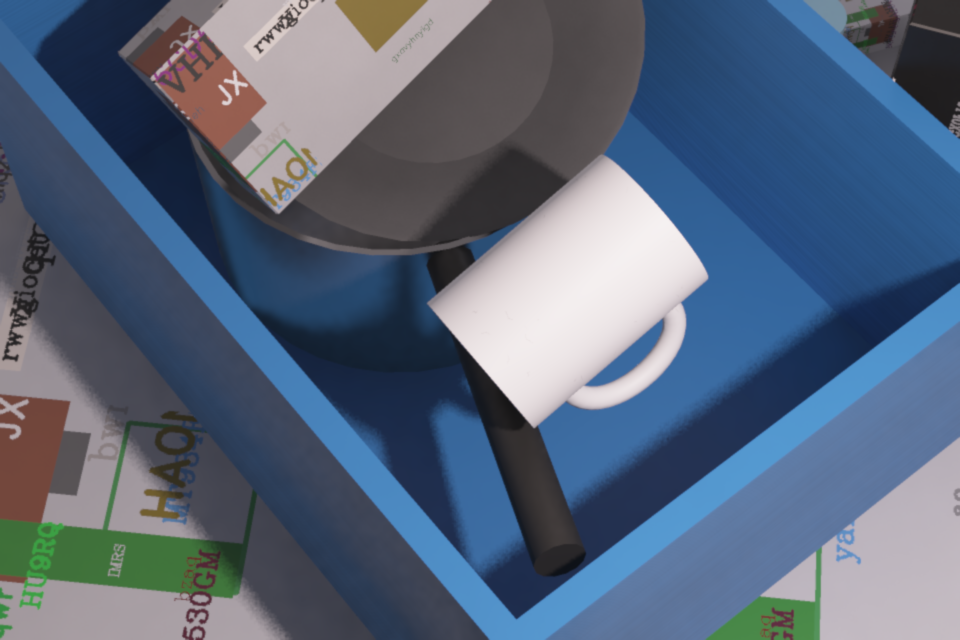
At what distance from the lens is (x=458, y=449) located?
0.951 m

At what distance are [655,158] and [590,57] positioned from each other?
0.479 feet

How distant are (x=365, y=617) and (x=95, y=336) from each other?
0.692 ft

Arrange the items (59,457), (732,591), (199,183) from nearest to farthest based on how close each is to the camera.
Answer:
(732,591), (59,457), (199,183)

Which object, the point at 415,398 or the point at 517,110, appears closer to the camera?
the point at 517,110

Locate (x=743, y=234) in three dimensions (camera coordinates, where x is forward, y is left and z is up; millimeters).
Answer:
(1013, -137, 44)

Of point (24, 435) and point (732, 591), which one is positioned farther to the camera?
point (24, 435)

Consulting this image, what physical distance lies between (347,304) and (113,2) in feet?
0.603

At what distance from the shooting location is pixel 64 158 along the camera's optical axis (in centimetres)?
86.5

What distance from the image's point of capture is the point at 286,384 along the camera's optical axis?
779 millimetres

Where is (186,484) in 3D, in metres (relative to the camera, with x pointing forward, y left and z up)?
(0.945, 0.142, -0.080)

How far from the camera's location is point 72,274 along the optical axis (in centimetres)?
100.4

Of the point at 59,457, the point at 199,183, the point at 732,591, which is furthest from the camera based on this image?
the point at 199,183

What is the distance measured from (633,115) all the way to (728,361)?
0.157 m

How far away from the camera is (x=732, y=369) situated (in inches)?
38.32

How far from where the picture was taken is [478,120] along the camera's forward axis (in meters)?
0.907

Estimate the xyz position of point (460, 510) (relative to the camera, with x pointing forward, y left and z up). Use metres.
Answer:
(0.935, 0.009, -0.091)

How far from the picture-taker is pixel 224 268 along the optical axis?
3.288ft

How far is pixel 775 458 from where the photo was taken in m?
0.763

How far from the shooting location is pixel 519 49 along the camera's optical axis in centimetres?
91.3

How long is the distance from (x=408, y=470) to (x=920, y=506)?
247 mm

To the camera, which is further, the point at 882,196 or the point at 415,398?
the point at 415,398

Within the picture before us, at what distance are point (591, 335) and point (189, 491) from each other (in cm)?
26.9
